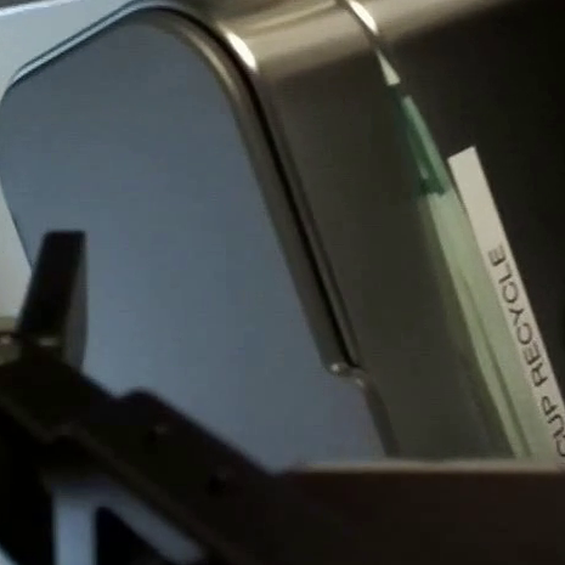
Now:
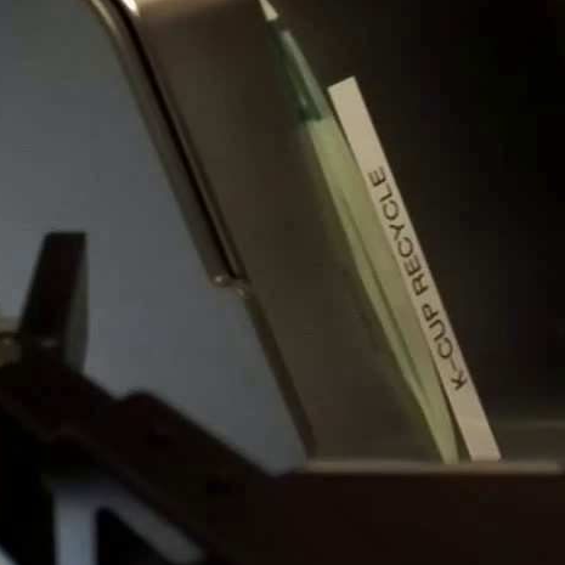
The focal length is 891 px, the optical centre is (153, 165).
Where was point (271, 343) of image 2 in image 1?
[390, 439]
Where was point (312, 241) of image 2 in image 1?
[431, 325]
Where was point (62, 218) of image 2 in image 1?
[159, 277]
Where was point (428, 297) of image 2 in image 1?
[547, 388]
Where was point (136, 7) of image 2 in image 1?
[256, 66]
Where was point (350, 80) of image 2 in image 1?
[470, 150]
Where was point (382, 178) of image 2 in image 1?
[501, 257]
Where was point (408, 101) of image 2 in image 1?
[526, 173]
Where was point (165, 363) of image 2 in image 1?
[263, 448]
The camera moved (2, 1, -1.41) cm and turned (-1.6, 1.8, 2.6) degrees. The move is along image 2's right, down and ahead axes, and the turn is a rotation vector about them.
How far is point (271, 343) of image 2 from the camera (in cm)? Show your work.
Same point in image 1: (390, 439)
Lens distortion: small
Corrected for the turn = (390, 439) rotated by (1.6, -1.8, -2.6) degrees = (370, 400)
Shift in x = 370 - 271 = 99 px
Pixels from centre = 370 - 153 = 217 px
Depth = (focal length * move right - pixels from centre * move ahead) / shift = (891 * 2 - 217 * (-1.41)) / 99 = (1782 - (-305.97)) / 99 = 2087.97 / 99 = 21.1 cm
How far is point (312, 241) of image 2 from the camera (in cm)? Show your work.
Same point in image 1: (431, 325)
Lens distortion: small
Corrected for the turn = (431, 325) rotated by (1.6, -1.8, -2.6) degrees = (406, 286)
Shift in x = 406 - 312 = 94 px
Pixels from centre = 406 - 153 = 253 px
Depth = (focal length * move right - pixels from centre * move ahead) / shift = (891 * 2 - 253 * (-1.41)) / 94 = (1782 - (-356.73)) / 94 = 2138.73 / 94 = 22.8 cm
